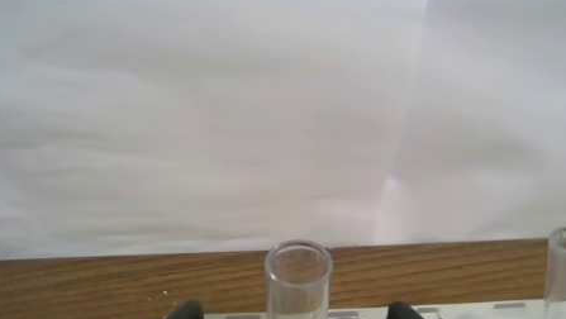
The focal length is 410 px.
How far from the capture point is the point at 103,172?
26.8 centimetres

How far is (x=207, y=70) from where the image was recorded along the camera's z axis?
9.41 inches

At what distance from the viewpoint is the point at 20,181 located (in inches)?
10.51

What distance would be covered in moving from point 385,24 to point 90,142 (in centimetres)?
19.0

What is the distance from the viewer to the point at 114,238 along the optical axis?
0.289m

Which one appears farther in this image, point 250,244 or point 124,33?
point 250,244

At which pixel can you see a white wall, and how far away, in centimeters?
(274, 86), 24.5 centimeters

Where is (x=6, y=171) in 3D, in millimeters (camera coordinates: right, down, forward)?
(-176, 8, 263)

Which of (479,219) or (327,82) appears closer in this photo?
(327,82)

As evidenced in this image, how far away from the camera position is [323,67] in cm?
24.0

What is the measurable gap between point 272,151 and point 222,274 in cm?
9.3

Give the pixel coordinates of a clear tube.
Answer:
[299,282]

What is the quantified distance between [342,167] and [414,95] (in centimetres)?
6.5

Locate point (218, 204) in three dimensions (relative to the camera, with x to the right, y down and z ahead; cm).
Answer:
(-4.4, 3.1, 28.2)

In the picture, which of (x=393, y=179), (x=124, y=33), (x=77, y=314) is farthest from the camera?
(x=393, y=179)

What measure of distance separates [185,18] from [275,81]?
60 mm

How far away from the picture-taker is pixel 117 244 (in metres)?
0.291

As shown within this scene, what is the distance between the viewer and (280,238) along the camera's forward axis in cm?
29.2

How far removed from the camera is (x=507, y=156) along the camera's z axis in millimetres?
288
